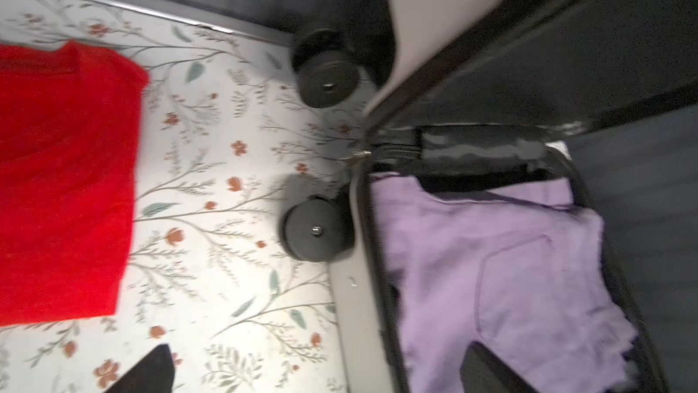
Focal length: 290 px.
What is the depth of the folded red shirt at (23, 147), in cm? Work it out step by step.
Physical span ≈ 21.2 cm
Opposite edges: (23, 47), (23, 324)
Span in the image = 324 - 47 = 277 px
Distance = focal length × physical span / span in the image = 290 × 21.2 / 277 = 22.2 cm
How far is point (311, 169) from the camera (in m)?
0.35
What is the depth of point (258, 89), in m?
0.35
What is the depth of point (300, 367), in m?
0.28
